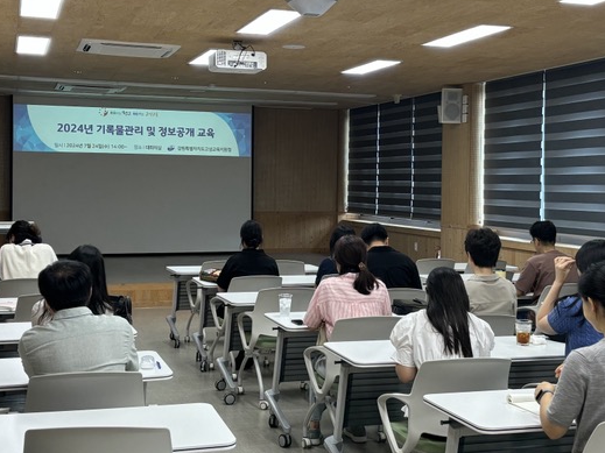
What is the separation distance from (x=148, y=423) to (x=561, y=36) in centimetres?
599

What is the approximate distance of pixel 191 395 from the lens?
6524 millimetres

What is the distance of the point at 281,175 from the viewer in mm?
16501

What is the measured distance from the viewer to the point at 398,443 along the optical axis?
155 inches

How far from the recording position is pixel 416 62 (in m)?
9.50

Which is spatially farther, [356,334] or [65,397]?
[356,334]

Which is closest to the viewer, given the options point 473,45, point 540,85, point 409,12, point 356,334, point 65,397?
point 65,397

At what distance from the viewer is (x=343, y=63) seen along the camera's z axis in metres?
9.76

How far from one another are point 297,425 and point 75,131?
9080 millimetres

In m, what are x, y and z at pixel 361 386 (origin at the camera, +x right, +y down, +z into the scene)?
(0.31, 0.81, 4.58)

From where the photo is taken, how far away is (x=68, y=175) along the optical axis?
1401cm

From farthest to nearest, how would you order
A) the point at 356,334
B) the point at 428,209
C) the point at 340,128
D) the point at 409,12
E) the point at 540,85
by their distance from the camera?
the point at 340,128
the point at 428,209
the point at 540,85
the point at 409,12
the point at 356,334

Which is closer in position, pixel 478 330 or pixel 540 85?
pixel 478 330

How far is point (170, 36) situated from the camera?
799 centimetres

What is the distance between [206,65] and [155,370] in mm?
6743

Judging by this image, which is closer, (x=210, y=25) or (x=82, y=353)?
(x=82, y=353)

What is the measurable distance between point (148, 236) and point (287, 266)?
255 inches

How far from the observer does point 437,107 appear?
1254cm

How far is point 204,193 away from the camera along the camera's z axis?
14836 millimetres

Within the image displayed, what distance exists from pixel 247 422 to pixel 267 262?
5.44 ft

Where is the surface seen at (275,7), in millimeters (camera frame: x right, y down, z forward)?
(-200, -1641, 6625)

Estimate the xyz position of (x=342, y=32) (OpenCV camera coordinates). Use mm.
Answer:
(345, -1695, 7683)

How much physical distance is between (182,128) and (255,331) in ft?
27.7
